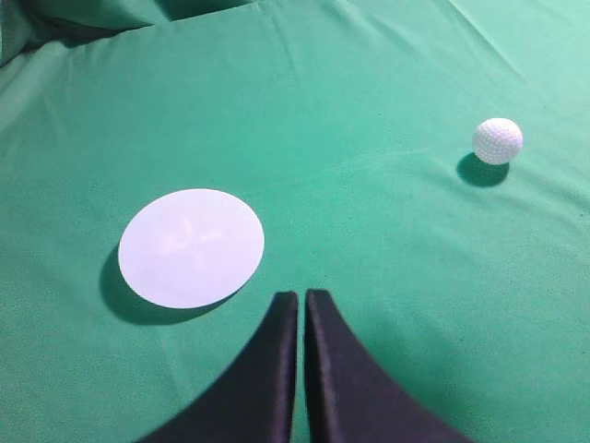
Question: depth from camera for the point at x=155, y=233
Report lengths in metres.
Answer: Maybe 0.387 metres.

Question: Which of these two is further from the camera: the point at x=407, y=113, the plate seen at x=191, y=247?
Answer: The point at x=407, y=113 is further.

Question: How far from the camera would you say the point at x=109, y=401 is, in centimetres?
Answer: Around 31.1 centimetres.

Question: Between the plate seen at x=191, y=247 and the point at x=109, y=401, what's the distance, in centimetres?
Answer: Roughly 12.5 centimetres in a straight line.

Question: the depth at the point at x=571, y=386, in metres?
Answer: Roughly 0.285 metres from the viewpoint.

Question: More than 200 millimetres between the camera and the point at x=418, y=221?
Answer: Yes

